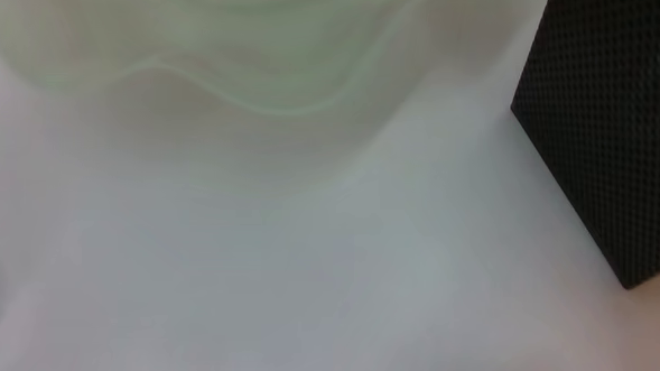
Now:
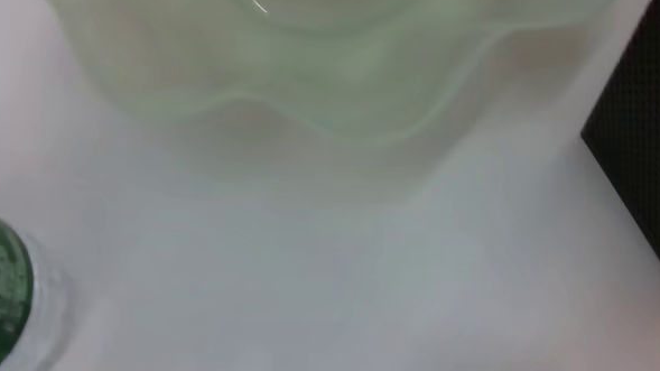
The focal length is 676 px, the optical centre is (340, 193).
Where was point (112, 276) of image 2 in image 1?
[34, 265]
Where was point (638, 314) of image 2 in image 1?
[567, 286]
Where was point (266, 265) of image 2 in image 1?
[194, 248]
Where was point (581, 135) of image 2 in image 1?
[510, 108]
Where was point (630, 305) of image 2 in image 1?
[560, 277]
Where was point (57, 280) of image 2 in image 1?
out of view
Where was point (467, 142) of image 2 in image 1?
[399, 119]
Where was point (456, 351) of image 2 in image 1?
[388, 329]
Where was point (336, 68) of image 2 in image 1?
[266, 47]
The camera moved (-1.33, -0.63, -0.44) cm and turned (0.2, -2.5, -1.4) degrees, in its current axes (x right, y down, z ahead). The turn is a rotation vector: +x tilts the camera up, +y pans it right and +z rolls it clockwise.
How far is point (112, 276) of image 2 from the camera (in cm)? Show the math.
In image 1: (34, 265)
Lens distortion: small
Without the rotation = (34, 265) rotated by (-0.2, 2.5, 1.4) degrees = (67, 259)
Parallax in x = 67 - 112 = -45 px
Pixels from centre = 67 - 340 = -273 px
Depth = (focal length * move right - pixels from centre * move ahead) / parallax = (676 * (-1.33) - (-273) * (-0.44)) / (-45) = (-899.08 - 120.12) / (-45) = -1019.2 / (-45) = 22.6 cm
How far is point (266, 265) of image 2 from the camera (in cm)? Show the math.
In image 1: (194, 248)
Lens distortion: small
Without the rotation = (194, 248) rotated by (-0.2, 2.5, 1.4) degrees = (223, 247)
Parallax in x = 223 - 266 = -43 px
Pixels from centre = 223 - 340 = -117 px
Depth = (focal length * move right - pixels from centre * move ahead) / parallax = (676 * (-1.33) - (-117) * (-0.44)) / (-43) = (-899.08 - 51.48) / (-43) = -950.56 / (-43) = 22.1 cm
